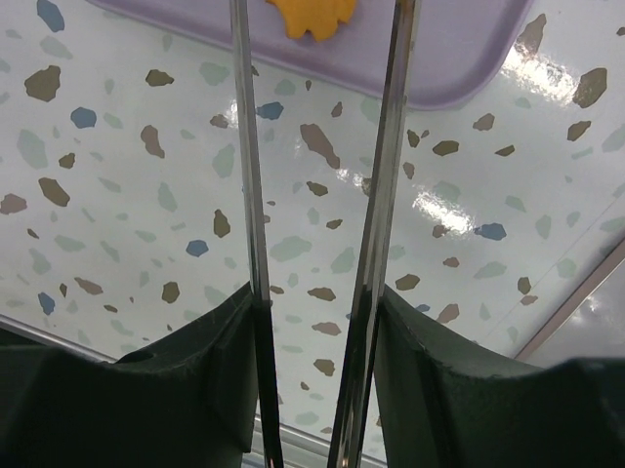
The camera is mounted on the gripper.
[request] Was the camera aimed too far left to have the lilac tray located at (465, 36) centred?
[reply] Yes.
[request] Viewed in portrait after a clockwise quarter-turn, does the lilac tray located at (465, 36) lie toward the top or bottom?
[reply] Bottom.
